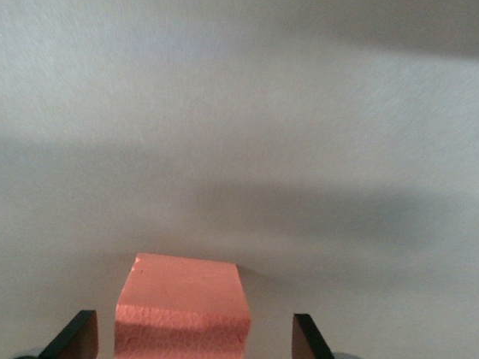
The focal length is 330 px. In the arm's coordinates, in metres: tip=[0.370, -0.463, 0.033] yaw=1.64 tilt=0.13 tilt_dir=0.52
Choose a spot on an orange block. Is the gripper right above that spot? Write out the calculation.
Orange block: at (182, 333)
Spot straight below the gripper: (195, 330)
Error right in the image ≈ -0.006 m
Error up in the image ≈ 0.010 m
Image right, in the arm's axes = (cos(yaw), sin(yaw)) = (cos(1.64), sin(1.64)) = (-0.069, 0.998)
Image up, in the arm's axes = (-sin(yaw), cos(yaw)) = (-0.998, -0.069)
Move = error right × image right + error up × image up = -0.006 × (-0.069, 0.998) + 0.010 × (-0.998, -0.069) = (-0.010, -0.007) m
New position = tip + move = (0.370, -0.463) + (-0.010, -0.007) = (0.360, -0.470) m
Distance to move = √((-0.010)² + (-0.007)²) = 0.012 m
Lined up (within 0.02 m)? 0.012 < 0.02, so yes
